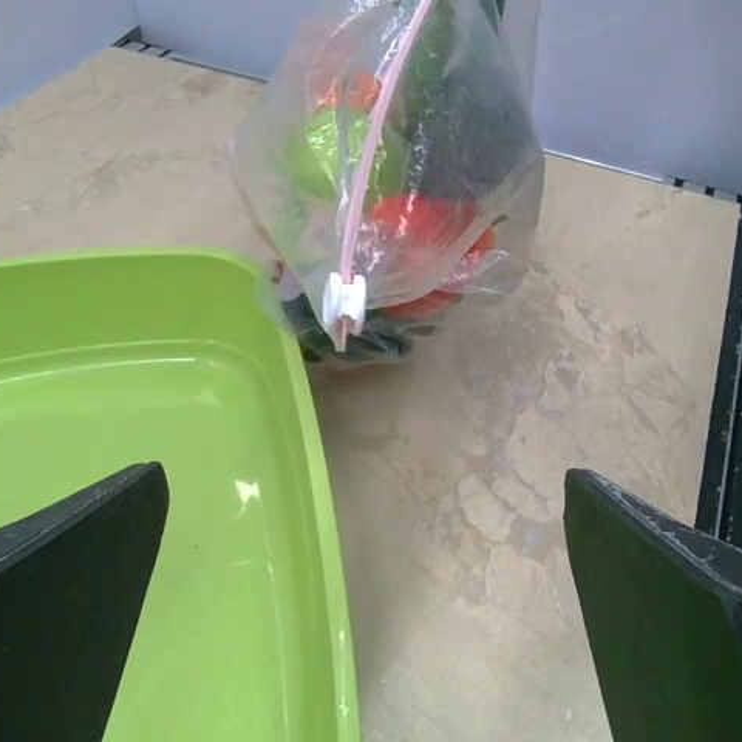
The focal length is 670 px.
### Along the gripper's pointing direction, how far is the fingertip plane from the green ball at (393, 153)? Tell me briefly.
Close to 13.7 cm.

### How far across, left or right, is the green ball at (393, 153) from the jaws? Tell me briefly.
Probably 0.7 cm right.

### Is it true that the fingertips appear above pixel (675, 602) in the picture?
Yes.

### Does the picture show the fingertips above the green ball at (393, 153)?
No.

